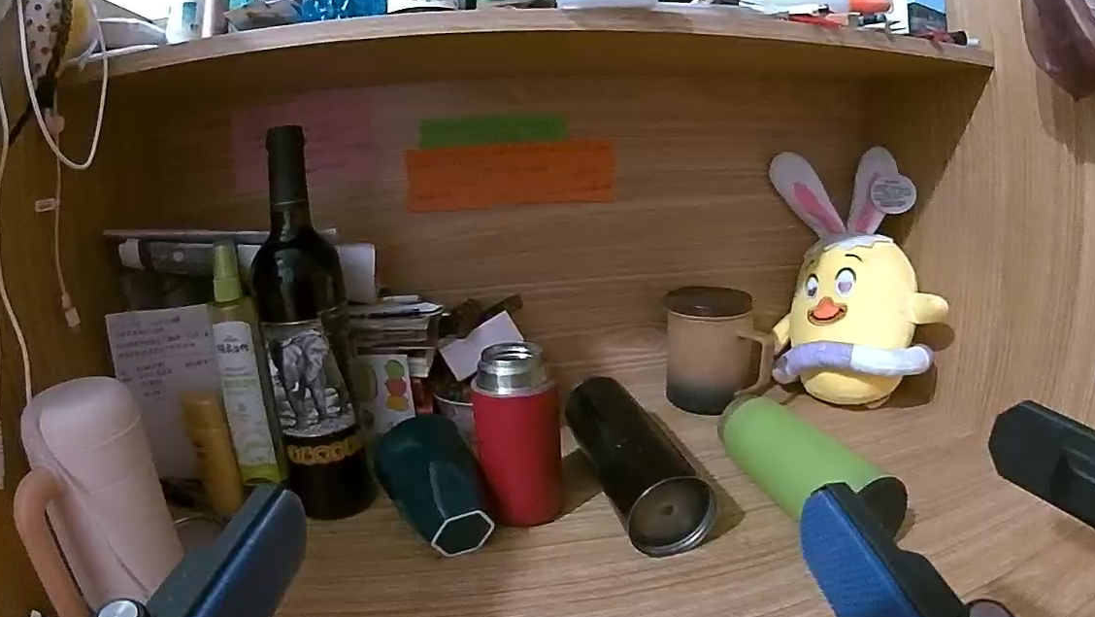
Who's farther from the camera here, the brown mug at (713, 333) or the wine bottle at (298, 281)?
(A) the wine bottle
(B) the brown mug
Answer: (B) the brown mug
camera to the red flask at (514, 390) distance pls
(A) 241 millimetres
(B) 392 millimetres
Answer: (B) 392 millimetres
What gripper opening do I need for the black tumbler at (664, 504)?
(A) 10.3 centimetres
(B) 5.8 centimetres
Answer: (B) 5.8 centimetres
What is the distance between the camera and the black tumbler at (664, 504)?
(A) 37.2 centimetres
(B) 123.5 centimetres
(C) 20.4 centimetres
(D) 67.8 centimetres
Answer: (A) 37.2 centimetres
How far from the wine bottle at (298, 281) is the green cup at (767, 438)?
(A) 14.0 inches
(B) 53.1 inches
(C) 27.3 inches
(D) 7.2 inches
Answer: (A) 14.0 inches
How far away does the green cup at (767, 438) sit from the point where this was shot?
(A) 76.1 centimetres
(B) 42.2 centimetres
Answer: (B) 42.2 centimetres
